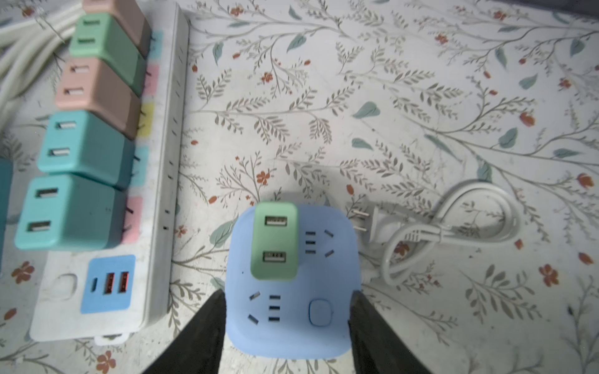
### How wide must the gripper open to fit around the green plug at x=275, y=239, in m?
0.025m.

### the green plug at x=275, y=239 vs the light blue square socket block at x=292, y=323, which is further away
The light blue square socket block.

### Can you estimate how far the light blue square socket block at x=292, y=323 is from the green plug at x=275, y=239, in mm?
68mm.

